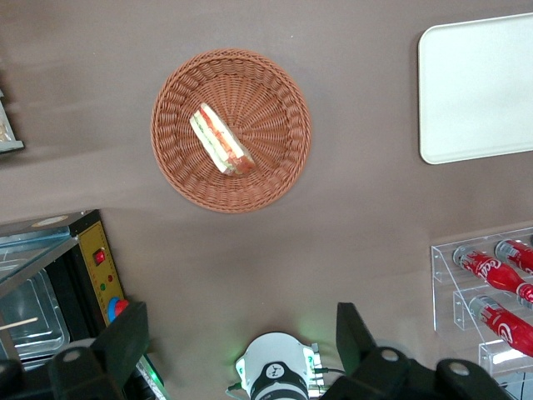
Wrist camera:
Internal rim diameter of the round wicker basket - 27.4 centimeters
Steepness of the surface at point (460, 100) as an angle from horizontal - 0°
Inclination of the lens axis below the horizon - 76°
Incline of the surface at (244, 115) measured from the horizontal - 1°
